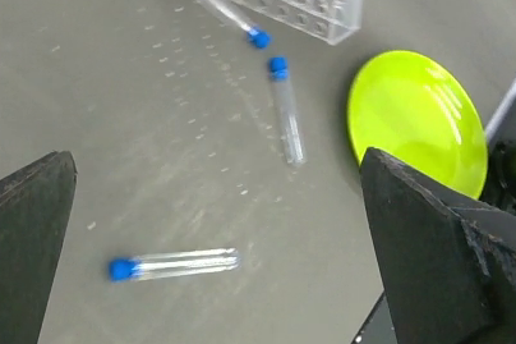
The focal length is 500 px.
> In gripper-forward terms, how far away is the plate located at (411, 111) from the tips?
It's 0.201 m.
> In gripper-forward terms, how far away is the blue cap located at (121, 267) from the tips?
It's 0.036 m.
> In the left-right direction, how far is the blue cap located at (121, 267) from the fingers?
From here, 0.057 m to the left.
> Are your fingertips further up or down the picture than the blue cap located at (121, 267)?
The fingertips are further up in the picture.
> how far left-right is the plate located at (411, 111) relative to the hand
Approximately 0.177 m to the right.
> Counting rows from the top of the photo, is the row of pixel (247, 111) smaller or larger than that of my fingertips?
The row number is smaller for pixel (247, 111).
